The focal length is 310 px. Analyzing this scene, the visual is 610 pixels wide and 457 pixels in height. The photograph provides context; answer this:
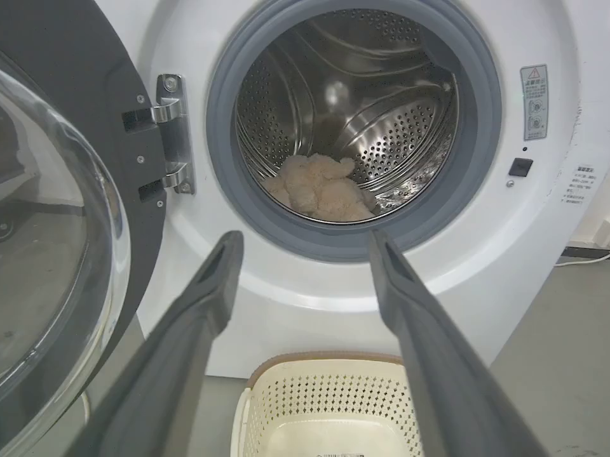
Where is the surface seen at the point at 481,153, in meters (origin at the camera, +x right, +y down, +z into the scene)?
(0.205, -0.088, 0.351)

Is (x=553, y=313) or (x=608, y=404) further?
(x=553, y=313)

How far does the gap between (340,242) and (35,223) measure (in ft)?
1.107

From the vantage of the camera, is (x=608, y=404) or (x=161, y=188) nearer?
(x=161, y=188)

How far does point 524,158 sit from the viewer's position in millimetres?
353

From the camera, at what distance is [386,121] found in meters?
0.708

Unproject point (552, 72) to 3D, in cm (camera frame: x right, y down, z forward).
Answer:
(25.7, -16.3, 30.1)

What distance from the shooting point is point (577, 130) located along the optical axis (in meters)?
0.313

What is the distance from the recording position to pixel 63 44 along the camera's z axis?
0.719 feet

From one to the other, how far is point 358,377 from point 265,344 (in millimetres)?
167

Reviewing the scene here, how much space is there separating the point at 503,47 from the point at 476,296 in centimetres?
32.2

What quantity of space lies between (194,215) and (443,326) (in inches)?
15.78

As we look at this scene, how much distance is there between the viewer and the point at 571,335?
75.5 cm

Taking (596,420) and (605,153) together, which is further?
(596,420)

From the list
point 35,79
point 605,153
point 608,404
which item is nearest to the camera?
point 35,79

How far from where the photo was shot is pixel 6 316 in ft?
0.863

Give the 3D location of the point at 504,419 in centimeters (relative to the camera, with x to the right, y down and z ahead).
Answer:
(3.3, 3.2, 5.0)

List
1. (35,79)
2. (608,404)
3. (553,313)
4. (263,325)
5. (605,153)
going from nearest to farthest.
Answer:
1. (35,79)
2. (605,153)
3. (263,325)
4. (608,404)
5. (553,313)

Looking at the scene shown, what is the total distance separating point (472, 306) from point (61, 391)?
19.04 inches

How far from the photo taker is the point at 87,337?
0.244 metres

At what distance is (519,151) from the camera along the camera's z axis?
34.9 cm

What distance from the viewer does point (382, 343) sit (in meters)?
0.507

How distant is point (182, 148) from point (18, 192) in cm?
17.6
